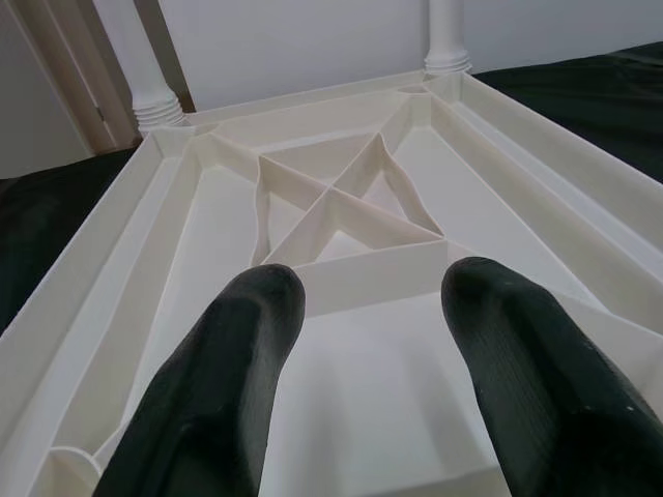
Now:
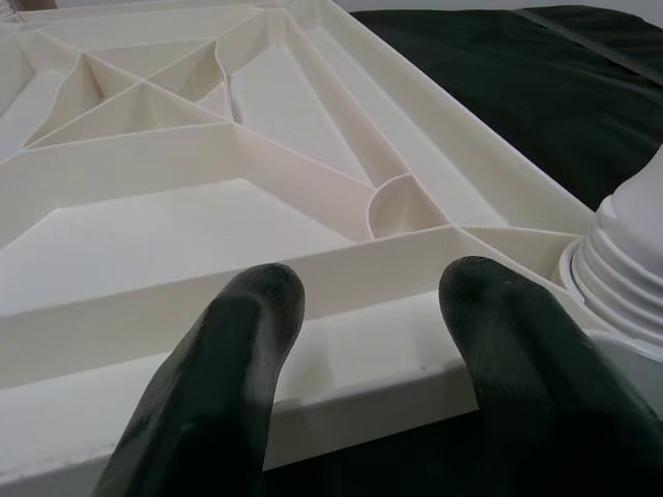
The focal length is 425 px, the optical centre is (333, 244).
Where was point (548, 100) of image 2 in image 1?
out of view
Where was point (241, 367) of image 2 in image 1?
on the gripper
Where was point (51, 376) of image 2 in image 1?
out of view
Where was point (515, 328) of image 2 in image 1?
on the gripper
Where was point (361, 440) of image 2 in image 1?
out of view
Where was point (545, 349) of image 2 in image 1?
on the gripper
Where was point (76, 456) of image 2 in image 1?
out of view
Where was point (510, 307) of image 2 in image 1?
on the gripper
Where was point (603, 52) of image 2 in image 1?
out of view
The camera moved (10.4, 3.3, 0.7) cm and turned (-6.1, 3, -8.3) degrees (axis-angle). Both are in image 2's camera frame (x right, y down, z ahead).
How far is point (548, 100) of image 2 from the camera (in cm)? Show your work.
Same point in image 1: out of view, so can't triangulate
Depth ≈ 26.9 cm
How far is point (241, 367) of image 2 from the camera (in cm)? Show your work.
Same point in image 1: it moves with the camera, so can't triangulate
Depth ≈ 6.3 cm
